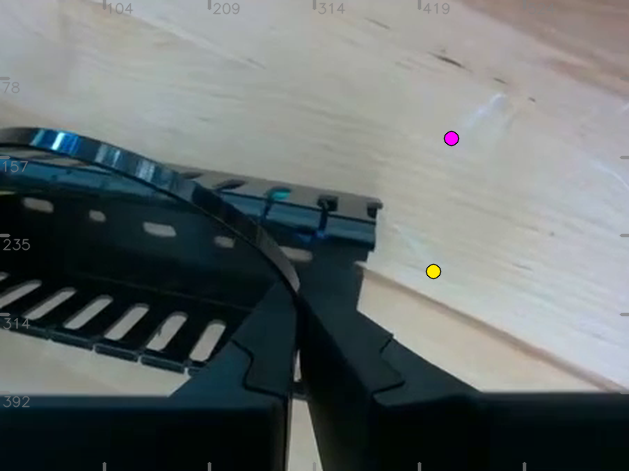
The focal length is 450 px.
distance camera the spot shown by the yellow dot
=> Depth: 16.2 cm.
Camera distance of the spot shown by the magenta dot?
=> Maybe 15.1 cm.
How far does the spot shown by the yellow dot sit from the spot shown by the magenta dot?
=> It comes to 4.5 cm.
